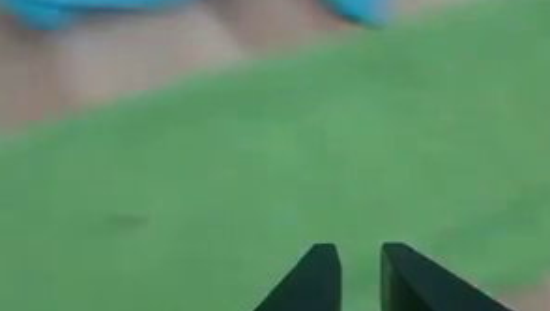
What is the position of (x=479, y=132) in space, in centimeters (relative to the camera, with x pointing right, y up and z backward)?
(11.5, 1.3, -33.5)

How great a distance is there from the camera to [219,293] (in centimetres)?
28.2

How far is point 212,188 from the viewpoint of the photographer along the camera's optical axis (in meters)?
0.31

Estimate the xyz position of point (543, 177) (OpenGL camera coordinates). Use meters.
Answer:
(0.147, -0.012, -0.325)

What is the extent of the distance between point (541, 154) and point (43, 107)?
0.27 m

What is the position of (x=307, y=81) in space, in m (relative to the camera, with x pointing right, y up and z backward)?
(0.019, 0.042, -0.343)

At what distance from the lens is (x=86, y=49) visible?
1.137 feet

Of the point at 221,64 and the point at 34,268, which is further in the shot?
the point at 221,64

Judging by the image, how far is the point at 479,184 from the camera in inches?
12.55

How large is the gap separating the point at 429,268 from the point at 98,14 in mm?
312

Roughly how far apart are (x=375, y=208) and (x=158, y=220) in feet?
0.36

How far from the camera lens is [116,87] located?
0.34 m

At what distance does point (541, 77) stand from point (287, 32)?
0.15 m

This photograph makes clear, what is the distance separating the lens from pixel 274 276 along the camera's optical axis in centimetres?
28.8

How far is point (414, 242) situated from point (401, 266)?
217 mm

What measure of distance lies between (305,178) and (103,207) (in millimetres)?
101

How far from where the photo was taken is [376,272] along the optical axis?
0.29 m

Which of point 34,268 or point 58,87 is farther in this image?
point 58,87

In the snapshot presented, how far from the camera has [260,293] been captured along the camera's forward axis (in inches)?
11.16

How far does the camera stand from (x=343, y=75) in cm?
34.6
